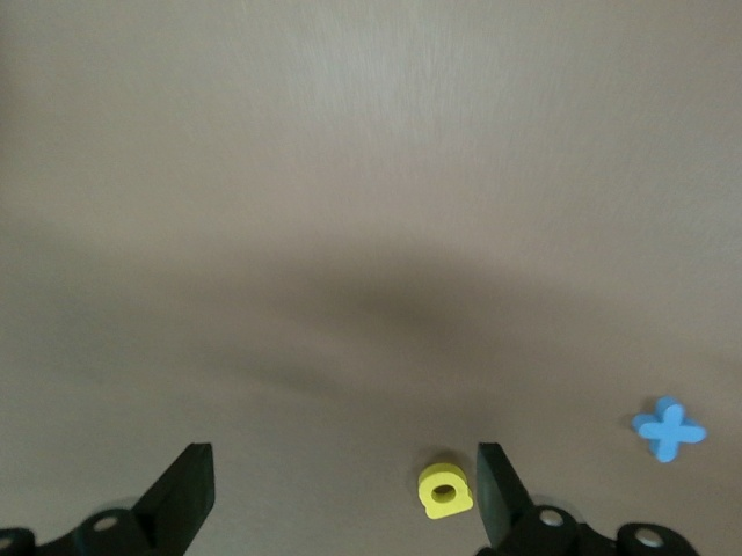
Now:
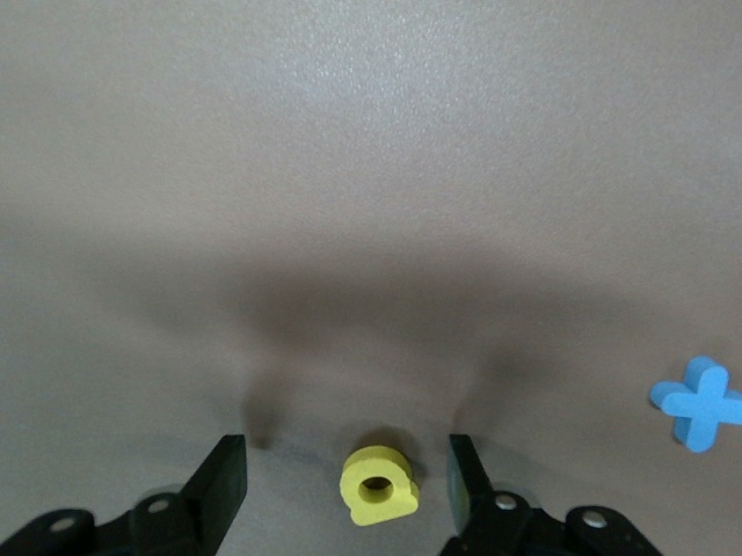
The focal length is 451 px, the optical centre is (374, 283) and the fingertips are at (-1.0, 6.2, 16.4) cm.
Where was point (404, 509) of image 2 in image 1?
[463, 506]
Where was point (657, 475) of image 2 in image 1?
[639, 478]
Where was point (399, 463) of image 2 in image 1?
[459, 475]
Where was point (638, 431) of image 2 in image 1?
[624, 448]
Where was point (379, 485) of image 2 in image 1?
[445, 490]
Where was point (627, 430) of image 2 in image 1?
[616, 447]
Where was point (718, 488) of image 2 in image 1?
[681, 486]
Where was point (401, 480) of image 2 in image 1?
[461, 486]
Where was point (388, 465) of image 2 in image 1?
[452, 476]
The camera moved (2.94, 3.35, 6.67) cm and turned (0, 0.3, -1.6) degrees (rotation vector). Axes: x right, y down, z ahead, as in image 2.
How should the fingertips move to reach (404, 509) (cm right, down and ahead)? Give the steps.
In image 1: (463, 506)
Lens distortion: small
With the camera's turn undone = (463, 506) rotated by (0, -0.3, 1.6) degrees = (454, 508)
Parallax in x = 454 - 404 = 50 px
Pixels from centre = 454 - 374 = 80 px
Depth = (focal length * move right - pixels from centre * move ahead) / parallax = (451 * 2.94 - 80 * 6.67) / 50 = (1325.94 - 533.6) / 50 = 792.34 / 50 = 15.8 cm
Right of the camera = (x - centre x) * depth / focal length = (404 - 374) * 15.8 / 451 = 1.1 cm
Down from the camera = (y - centre y) * depth / focal length = (509 - 283) * 15.8 / 451 = 7.9 cm
From the fingertips = (right, down, depth) - fingertips = (1.1, 7.9, 15.8) - (-1.0, 6.2, 16.4) = (2.1, 1.7, -0.6) cm
If I closed now, would that point be between the fingertips? no
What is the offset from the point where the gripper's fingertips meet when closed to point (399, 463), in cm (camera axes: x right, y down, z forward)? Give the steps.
In image 1: (459, 475)
Lens distortion: small
With the camera's turn undone = (459, 475) rotated by (0, -0.3, 1.6) degrees = (451, 477)
Parallax in x = 451 - 399 = 52 px
Pixels from centre = 451 - 374 = 77 px
Depth = (focal length * move right - pixels from centre * move ahead) / parallax = (451 * 2.94 - 77 * 6.67) / 52 = (1325.94 - 513.59) / 52 = 812.35 / 52 = 15.6 cm
Right of the camera = (x - centre x) * depth / focal length = (399 - 374) * 15.6 / 451 = 0.9 cm
Down from the camera = (y - centre y) * depth / focal length = (463 - 283) * 15.6 / 451 = 6.2 cm
From the fingertips = (right, down, depth) - fingertips = (0.9, 6.2, 15.6) - (-1.0, 6.2, 16.4) = (1.9, 0.0, -0.8) cm
If I closed now, would that point be between the fingertips? yes
